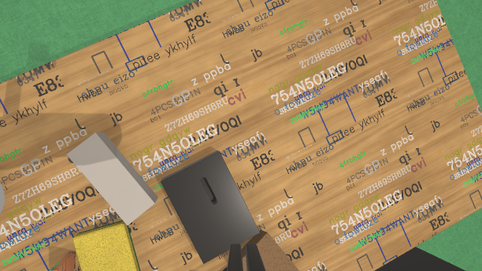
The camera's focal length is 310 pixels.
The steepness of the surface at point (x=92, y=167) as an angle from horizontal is 0 deg.
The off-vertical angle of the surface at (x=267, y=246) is 78 deg.
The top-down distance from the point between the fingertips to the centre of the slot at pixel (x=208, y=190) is 2.7 cm.
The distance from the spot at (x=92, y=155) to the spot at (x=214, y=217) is 18.5 cm.
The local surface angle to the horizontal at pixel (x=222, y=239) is 0 deg.
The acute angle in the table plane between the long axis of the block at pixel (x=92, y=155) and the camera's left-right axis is 52 deg.
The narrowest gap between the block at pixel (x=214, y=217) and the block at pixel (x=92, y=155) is 1.8 cm.
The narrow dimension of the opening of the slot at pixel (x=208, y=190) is 0.9 cm.
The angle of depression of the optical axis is 80 deg.
